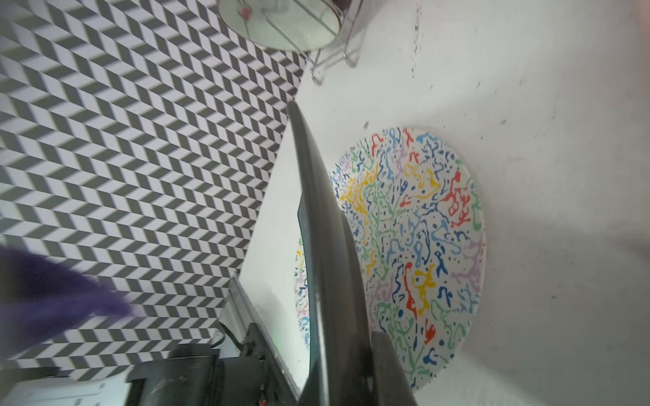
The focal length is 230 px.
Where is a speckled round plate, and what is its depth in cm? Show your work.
Position in the image: (414, 245)
Opposite edges: (388, 128), (450, 360)
Apparent span = √((450 − 388)² + (360 − 128)²) = 240 px
True span ≈ 19.9 cm
Distance from the camera = focal length × true span / apparent span = 230 × 19.9 / 240 = 19.1 cm
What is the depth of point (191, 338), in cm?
54.1
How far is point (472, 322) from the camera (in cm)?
14.9
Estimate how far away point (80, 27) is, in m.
0.385
